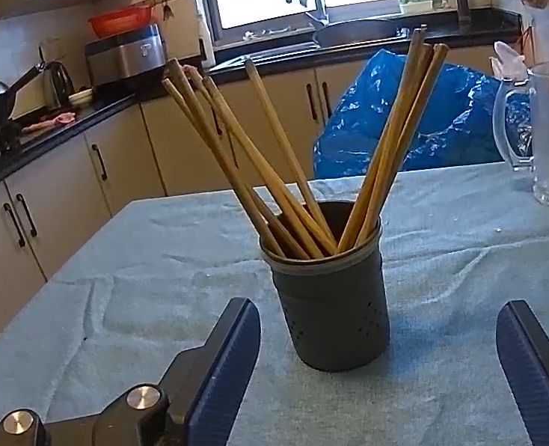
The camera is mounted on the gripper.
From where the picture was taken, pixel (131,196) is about 1.666 metres away.
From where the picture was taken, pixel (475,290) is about 0.352 metres away.
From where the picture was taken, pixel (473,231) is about 0.431 metres away.
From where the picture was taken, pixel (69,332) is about 0.433 metres away.
